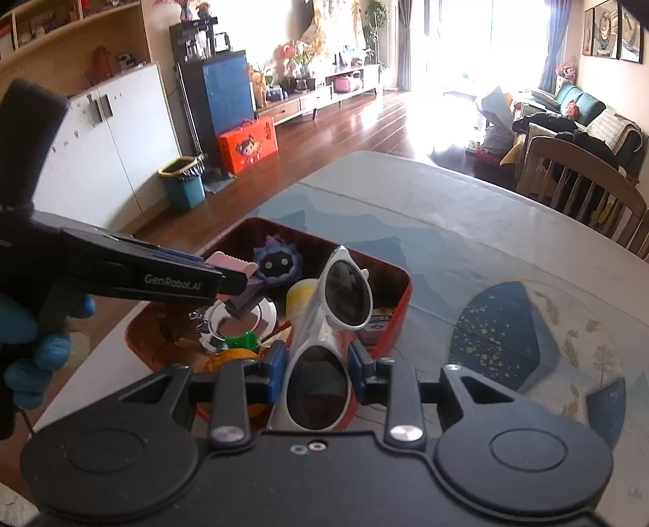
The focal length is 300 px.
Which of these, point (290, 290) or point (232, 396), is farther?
point (290, 290)

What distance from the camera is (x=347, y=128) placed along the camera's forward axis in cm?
272.5

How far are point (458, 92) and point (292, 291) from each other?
3.13m

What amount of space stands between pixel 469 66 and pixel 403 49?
0.99 m

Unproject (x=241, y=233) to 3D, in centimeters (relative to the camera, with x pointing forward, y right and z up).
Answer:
(30.7, -8.0, 4.7)

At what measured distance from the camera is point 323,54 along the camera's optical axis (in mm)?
2662

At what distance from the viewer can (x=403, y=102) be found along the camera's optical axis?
11.303 feet

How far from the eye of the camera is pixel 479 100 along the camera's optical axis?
5.685 ft

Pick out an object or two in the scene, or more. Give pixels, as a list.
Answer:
- box (399,300)
- metal ring (239,316)

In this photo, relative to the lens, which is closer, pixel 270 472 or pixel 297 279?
pixel 270 472

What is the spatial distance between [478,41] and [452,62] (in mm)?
559

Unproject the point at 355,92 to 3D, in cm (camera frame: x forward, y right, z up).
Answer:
(323.9, 46.2, 230.1)

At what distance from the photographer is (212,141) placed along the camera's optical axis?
1.91 metres

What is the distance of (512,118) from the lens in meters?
1.74

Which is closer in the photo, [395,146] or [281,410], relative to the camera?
[281,410]

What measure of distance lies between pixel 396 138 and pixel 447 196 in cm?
245.1

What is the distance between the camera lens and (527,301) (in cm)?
28.6

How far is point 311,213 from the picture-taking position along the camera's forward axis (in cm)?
41.5
